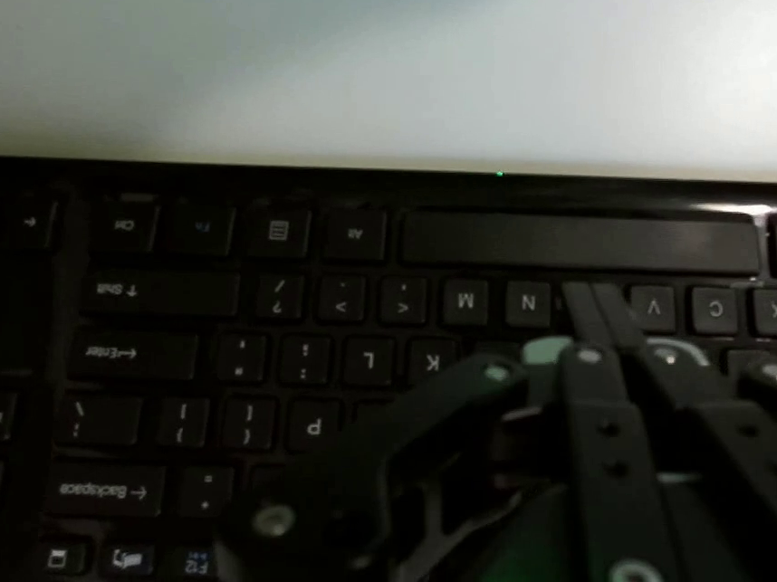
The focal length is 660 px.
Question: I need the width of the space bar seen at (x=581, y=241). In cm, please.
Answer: 1.7 cm

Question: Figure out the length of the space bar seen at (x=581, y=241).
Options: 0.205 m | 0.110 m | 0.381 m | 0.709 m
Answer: 0.110 m

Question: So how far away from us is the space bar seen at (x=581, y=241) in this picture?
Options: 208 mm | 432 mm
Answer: 208 mm

